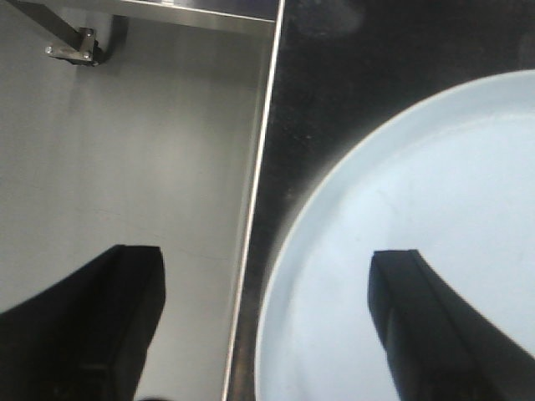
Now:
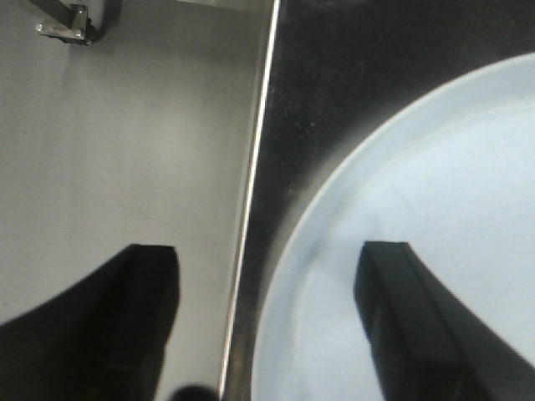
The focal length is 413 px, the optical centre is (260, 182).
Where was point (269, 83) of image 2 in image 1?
[271, 101]
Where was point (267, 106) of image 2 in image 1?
[268, 121]
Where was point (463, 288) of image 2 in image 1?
hidden
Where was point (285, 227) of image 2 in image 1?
[285, 227]
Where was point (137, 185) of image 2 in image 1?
[140, 201]
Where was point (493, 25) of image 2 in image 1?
[465, 51]
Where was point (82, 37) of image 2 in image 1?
[89, 58]
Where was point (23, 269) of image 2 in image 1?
[27, 285]
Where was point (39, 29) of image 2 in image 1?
[48, 51]
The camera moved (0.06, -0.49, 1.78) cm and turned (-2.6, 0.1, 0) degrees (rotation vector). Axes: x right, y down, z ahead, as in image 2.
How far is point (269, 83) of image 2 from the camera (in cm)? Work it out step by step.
Same point in image 1: (271, 101)
Lens distortion: small
With the camera's turn undone = (271, 101) rotated by (2.6, -0.1, 0) degrees = (270, 81)
Shift in y = 81 - 83 = -2 px, too small to triangulate
Depth ≈ 13.1 cm
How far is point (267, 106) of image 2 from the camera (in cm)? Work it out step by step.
Same point in image 1: (268, 121)
Lens distortion: small
With the camera's turn undone = (268, 121) rotated by (2.6, -0.1, 0) degrees = (267, 102)
Shift in y = 102 - 106 = -4 px, too small to triangulate
Depth ≈ 13.1 cm
